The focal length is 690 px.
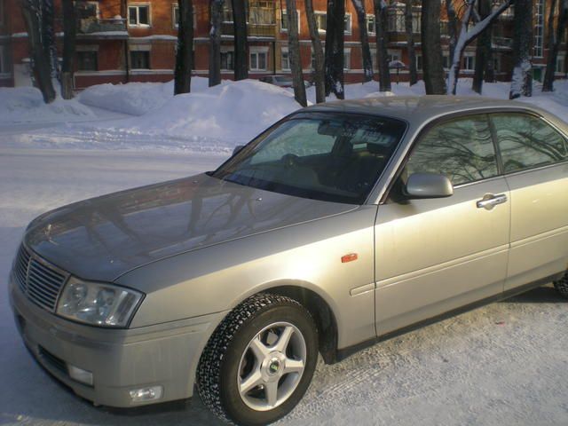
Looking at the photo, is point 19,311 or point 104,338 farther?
point 19,311

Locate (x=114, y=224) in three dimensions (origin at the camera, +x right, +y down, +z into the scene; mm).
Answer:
(-905, 64, 3654)

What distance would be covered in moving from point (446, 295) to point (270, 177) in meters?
1.30

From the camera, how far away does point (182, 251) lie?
125 inches

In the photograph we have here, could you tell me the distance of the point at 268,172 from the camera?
4.43 meters

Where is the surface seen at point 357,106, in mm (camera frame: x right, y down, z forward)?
(498, -727, 4664)

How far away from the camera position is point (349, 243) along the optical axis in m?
3.53

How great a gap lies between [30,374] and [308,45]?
159ft

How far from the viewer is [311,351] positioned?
3.50 m

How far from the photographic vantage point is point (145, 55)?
153 ft

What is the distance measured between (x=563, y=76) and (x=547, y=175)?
58870 millimetres

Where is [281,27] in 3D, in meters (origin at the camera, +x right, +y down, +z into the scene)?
(-0.16, -13.75, 50.75)

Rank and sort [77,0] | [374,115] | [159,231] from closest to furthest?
[159,231] < [374,115] < [77,0]

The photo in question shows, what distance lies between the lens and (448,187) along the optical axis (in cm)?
378

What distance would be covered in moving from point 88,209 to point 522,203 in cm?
269

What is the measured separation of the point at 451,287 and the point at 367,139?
1021 mm

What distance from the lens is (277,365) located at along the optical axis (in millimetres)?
3354

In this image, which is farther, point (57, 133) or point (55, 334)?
point (57, 133)

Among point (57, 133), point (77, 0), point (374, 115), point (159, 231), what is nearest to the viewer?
point (159, 231)

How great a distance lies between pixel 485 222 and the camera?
13.6 feet

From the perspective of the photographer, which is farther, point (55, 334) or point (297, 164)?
point (297, 164)

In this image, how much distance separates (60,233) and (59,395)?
0.86m

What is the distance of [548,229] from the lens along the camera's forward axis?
4.54m
